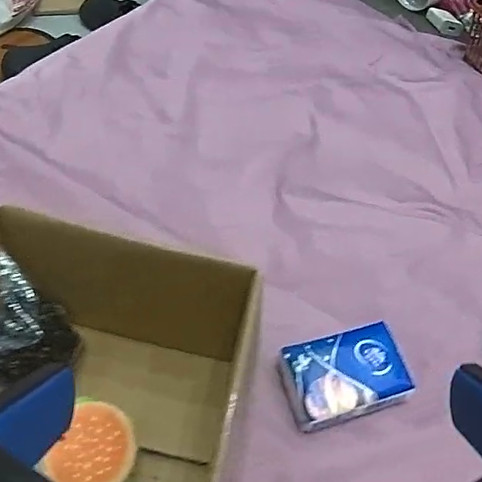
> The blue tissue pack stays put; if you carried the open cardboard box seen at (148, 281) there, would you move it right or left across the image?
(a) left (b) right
b
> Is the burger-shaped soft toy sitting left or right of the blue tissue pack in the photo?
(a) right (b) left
b
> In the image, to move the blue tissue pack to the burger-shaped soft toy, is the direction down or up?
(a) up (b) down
b
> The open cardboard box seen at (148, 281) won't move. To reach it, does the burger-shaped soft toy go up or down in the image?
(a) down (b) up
b
